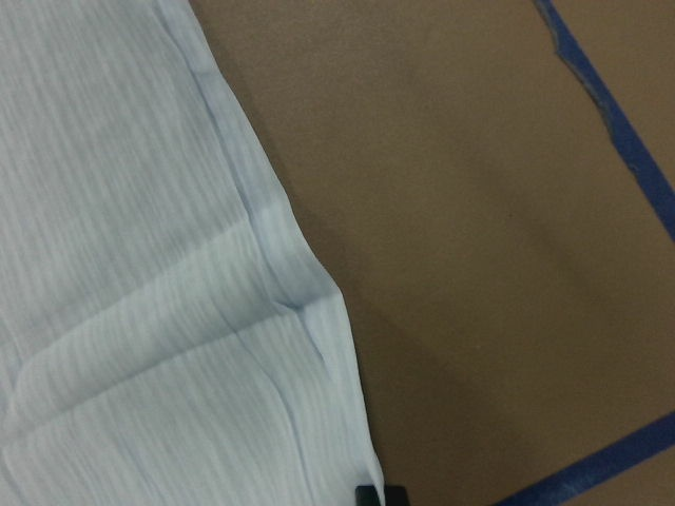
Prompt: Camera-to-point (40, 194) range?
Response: 20.2cm

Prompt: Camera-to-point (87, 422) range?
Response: 18.7cm

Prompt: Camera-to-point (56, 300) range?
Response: 19.5cm

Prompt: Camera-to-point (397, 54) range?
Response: 19.9cm

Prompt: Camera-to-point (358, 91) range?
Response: 19.8cm

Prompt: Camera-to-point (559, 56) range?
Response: 19.3cm

